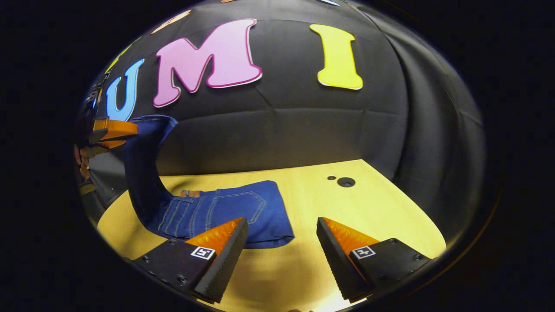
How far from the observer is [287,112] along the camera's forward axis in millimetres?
380

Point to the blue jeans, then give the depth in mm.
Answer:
(216,212), 269 mm

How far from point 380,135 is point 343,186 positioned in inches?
11.61

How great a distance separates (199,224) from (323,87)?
50.8cm

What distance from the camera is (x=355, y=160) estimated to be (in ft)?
1.55

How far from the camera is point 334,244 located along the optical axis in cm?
7.9

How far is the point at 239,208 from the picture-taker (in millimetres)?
278

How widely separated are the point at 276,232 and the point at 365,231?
0.17 meters

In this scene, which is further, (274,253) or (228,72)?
(228,72)

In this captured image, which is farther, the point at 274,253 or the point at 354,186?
the point at 354,186

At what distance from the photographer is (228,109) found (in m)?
0.37

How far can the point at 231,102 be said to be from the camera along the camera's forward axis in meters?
0.35

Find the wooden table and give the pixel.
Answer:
(368, 204)

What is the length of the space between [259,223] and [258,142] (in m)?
0.28

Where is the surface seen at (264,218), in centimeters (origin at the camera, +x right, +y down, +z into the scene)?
(-2.7, 13.9, 24.6)

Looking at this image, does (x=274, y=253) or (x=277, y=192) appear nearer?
(x=274, y=253)

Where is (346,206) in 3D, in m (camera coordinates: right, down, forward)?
(0.157, 0.131, 0.270)

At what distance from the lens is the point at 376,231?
17.9 centimetres

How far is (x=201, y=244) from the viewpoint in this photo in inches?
2.94
